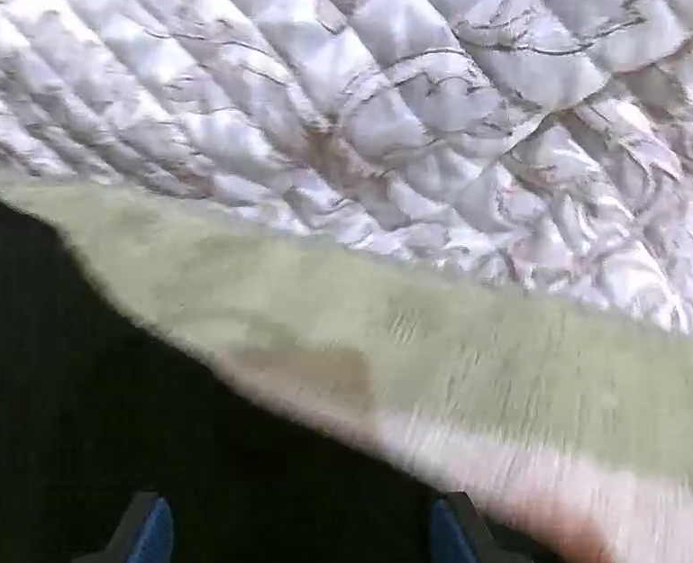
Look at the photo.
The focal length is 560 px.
By my estimate, the point at <263, 108> is 25 centimetres from the camera.
Between the point at <442, 452> and the point at <401, 270>, the more distant from the lens is the point at <401, 270>.
A string stretched from the point at <401, 270> to the point at <332, 9> would measure 11 centimetres.
Of the point at <633, 413> and the point at <259, 268>, the camera is farther from the point at <259, 268>.
The real-world distance between the point at <259, 268> and the point at <633, 413> is approximately 15 centimetres.
From where the picture was taken, the point at <439, 193> is about 24 centimetres away.
The camera depth at the point at <332, 9> is 21 centimetres.
